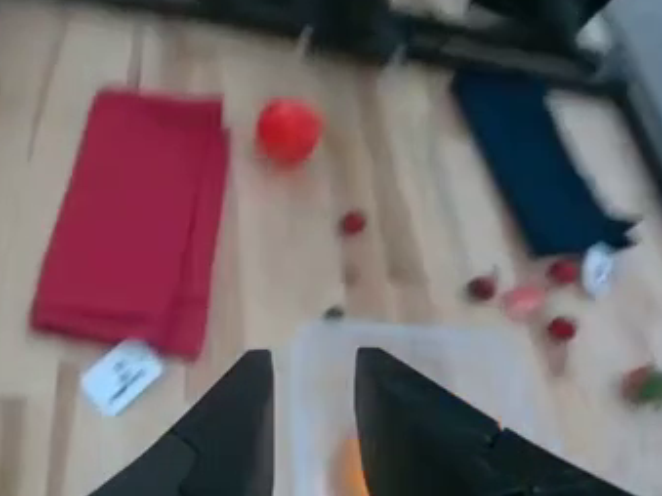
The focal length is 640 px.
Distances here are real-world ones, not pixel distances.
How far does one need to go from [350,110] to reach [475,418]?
23.95 inches

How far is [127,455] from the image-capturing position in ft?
1.323

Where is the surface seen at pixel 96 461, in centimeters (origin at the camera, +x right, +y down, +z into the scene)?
(-15.2, 13.9, 39.3)

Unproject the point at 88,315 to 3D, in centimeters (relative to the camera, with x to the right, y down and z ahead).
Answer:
(-16.9, 4.7, 42.4)

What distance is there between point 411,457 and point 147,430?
374 mm

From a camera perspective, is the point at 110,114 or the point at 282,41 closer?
the point at 110,114

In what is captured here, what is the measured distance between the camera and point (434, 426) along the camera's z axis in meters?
0.076

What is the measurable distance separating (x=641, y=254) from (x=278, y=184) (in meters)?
0.398

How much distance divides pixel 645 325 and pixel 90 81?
0.576 m

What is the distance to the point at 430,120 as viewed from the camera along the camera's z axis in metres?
0.704

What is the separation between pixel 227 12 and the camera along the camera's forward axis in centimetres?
66.1

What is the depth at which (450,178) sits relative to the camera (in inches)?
26.10

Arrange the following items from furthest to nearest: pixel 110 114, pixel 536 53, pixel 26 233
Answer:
1. pixel 536 53
2. pixel 110 114
3. pixel 26 233

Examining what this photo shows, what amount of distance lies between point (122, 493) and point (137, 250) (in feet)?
1.406

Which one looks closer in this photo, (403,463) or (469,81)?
(403,463)

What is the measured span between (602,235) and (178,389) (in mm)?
450

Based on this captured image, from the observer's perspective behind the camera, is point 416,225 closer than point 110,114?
No

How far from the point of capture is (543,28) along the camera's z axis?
1.494ft

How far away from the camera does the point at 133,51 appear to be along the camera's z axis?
0.600 m

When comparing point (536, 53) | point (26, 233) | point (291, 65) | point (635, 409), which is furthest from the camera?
point (536, 53)

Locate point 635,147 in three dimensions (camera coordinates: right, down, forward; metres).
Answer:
(0.361, -0.120, 0.809)

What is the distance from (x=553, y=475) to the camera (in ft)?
0.216

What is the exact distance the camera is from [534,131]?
728mm
